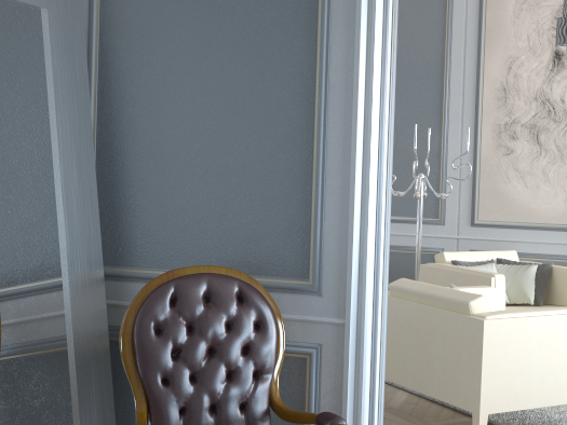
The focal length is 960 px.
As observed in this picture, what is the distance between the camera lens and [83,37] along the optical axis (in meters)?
3.03

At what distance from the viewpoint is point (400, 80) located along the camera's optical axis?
6510 mm

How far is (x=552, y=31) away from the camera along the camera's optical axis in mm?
6203

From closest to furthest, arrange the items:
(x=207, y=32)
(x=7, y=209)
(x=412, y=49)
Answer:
(x=7, y=209) < (x=207, y=32) < (x=412, y=49)

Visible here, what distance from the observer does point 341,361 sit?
295cm

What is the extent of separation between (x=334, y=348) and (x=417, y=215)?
3.14 meters

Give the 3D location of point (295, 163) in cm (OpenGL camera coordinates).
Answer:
(4, 15, -296)

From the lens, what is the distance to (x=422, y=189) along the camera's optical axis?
598cm

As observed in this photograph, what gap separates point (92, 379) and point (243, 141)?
87 cm

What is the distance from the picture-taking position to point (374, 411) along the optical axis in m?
3.03

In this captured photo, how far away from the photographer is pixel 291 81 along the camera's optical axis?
9.70ft

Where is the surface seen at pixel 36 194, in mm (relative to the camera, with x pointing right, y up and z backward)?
(-705, 51, -2742)

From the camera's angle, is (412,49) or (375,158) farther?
(412,49)

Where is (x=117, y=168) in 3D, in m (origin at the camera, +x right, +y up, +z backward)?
(-0.54, 0.14, -3.14)

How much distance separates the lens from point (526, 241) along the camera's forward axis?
6308mm

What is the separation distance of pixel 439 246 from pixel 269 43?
12.3 ft

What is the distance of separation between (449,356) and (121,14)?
1.95m

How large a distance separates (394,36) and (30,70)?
115 centimetres

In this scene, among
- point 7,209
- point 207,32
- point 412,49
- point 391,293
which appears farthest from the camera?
point 412,49

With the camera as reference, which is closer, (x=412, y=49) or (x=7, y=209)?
(x=7, y=209)

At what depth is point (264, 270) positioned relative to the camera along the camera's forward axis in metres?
3.01

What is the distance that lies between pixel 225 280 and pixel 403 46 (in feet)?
13.1

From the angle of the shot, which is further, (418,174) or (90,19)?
(418,174)
